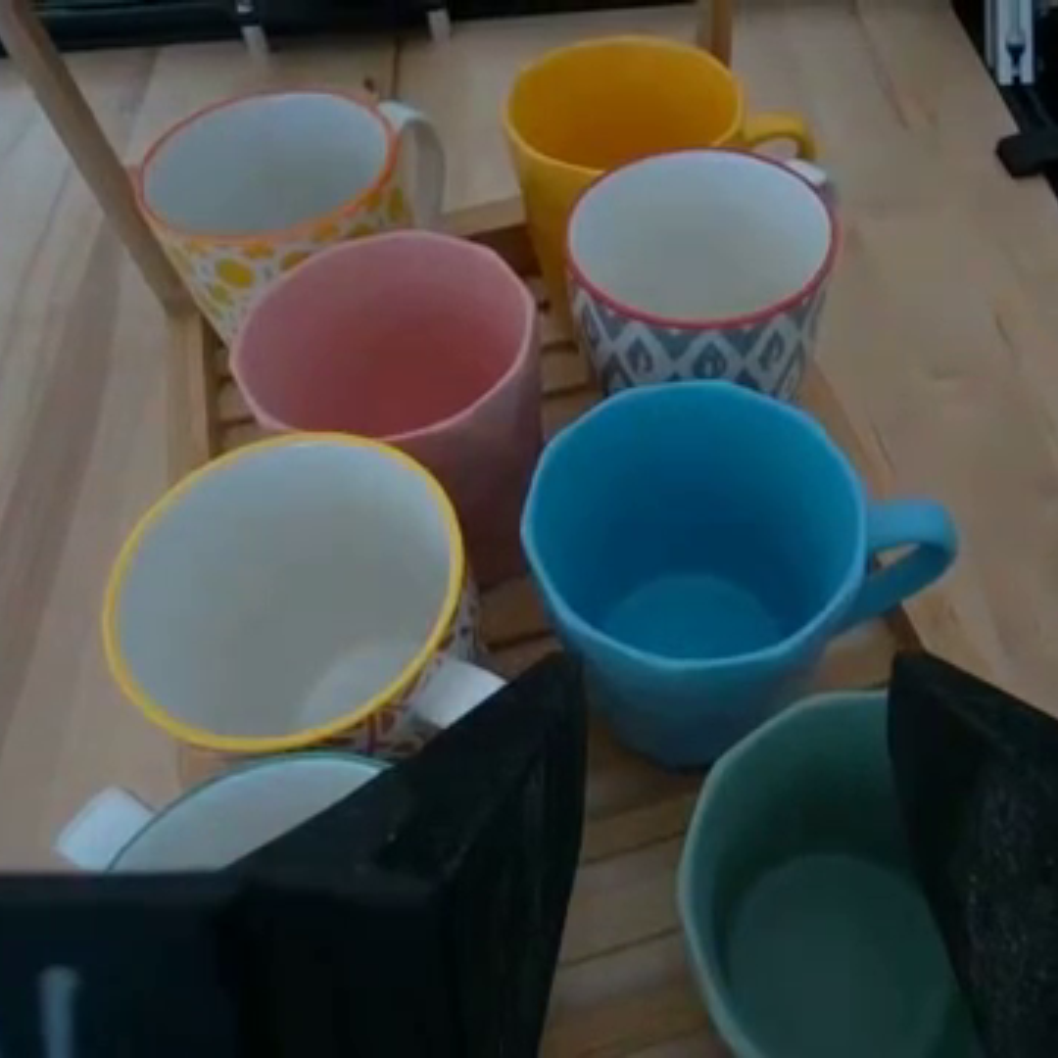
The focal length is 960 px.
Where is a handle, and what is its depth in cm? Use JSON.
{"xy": [421, 192], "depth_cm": 35.4}
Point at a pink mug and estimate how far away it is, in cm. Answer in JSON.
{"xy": [383, 351], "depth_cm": 33.1}
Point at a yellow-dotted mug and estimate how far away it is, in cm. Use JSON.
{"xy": [271, 174], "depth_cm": 33.9}
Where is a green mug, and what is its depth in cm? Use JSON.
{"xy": [815, 944], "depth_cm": 27.2}
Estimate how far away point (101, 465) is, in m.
0.388
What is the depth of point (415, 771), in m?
0.075
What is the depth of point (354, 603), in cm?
29.8
